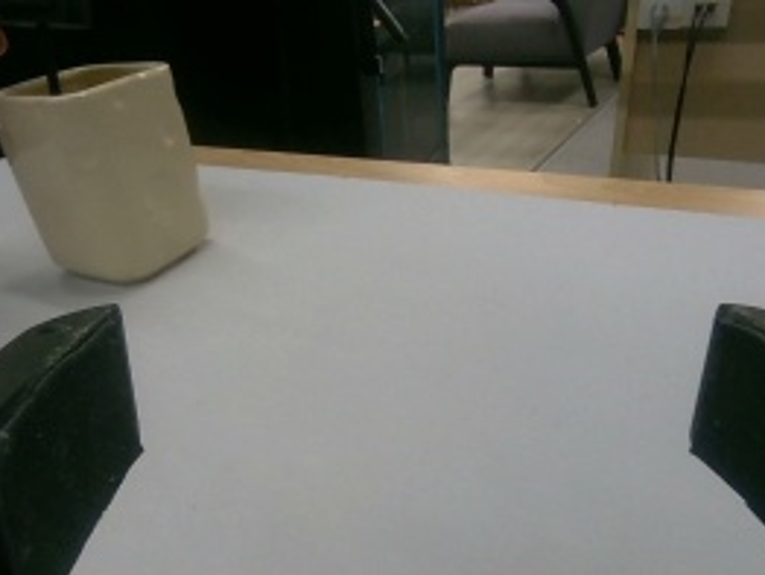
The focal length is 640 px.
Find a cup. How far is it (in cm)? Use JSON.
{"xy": [94, 138], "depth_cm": 32.4}
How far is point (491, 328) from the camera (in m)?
0.30
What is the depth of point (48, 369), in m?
0.07
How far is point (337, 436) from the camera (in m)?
0.25
